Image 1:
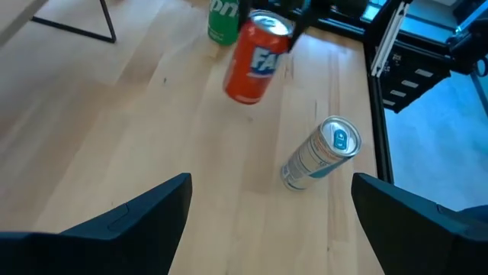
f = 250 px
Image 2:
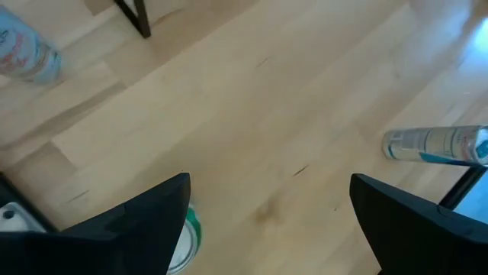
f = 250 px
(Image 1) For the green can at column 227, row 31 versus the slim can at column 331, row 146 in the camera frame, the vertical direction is up.
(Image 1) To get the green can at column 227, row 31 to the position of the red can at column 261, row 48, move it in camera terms 5.5 cm to the right, 9.0 cm down and 15.4 cm back.
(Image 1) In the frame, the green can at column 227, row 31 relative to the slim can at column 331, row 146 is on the left.
